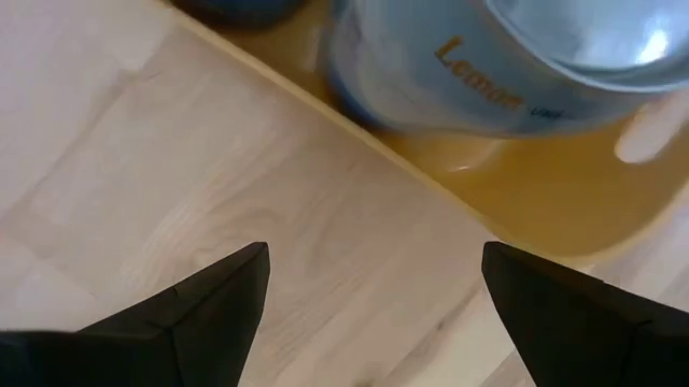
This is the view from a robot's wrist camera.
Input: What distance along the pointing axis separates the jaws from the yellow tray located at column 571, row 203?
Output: About 73 mm, forward only.
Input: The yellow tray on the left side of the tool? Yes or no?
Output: No.
